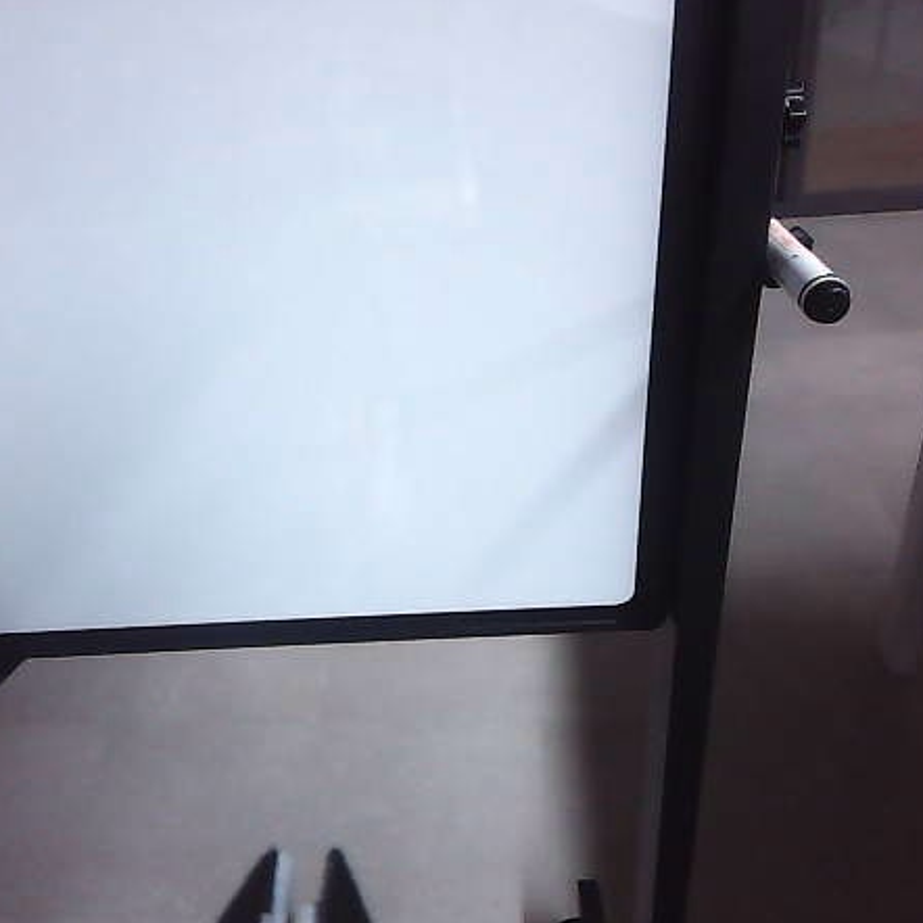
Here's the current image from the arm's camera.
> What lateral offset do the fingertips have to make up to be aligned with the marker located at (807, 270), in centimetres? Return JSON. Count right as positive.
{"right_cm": 15.4}
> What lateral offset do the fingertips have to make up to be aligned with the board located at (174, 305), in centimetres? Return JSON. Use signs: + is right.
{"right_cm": -8.7}
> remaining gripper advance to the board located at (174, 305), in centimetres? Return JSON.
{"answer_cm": 30.7}
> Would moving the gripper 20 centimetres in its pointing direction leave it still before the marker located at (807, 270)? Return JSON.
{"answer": true}
